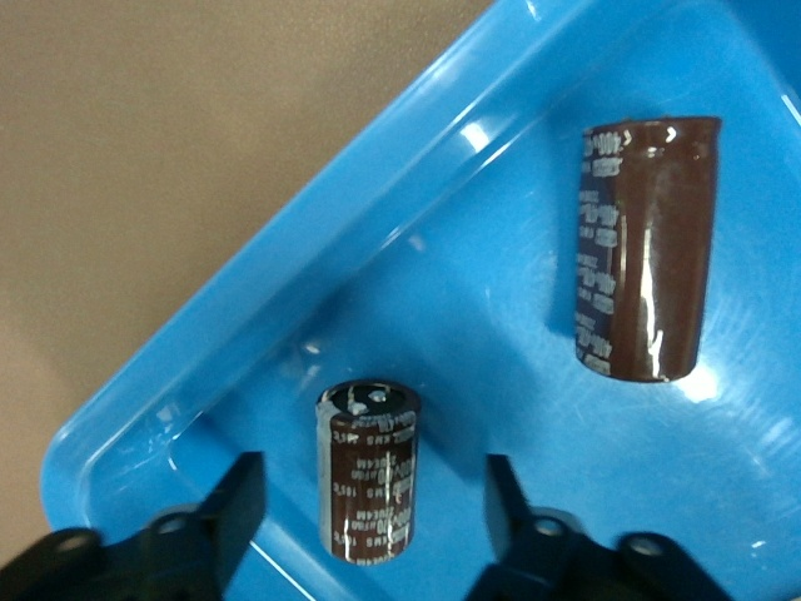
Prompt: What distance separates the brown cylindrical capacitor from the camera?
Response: 129mm.

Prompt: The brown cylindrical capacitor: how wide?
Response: 27mm.

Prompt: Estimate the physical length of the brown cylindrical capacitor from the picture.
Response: 52mm.

